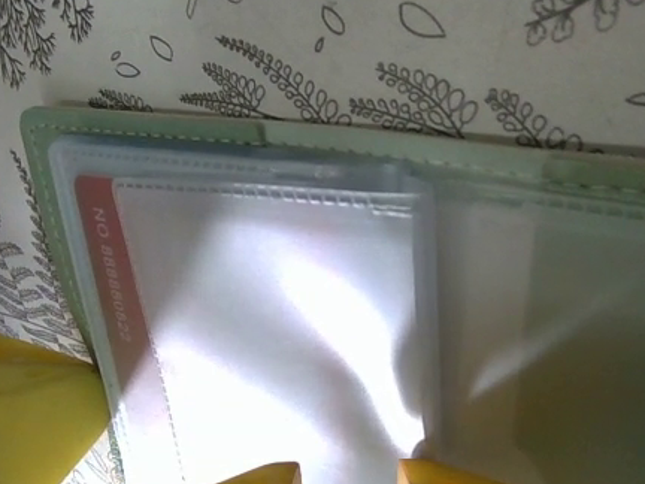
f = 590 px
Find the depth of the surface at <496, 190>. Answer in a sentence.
Seen from the camera, the surface at <496, 190> lies at a depth of 7.4 centimeters.
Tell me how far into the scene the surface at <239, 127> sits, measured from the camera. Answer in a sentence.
Measured from the camera, the surface at <239, 127> is 9.6 centimeters away.
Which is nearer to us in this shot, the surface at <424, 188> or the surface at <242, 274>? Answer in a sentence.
The nearer to the camera, of the surface at <424, 188> and the surface at <242, 274>, is the surface at <424, 188>.
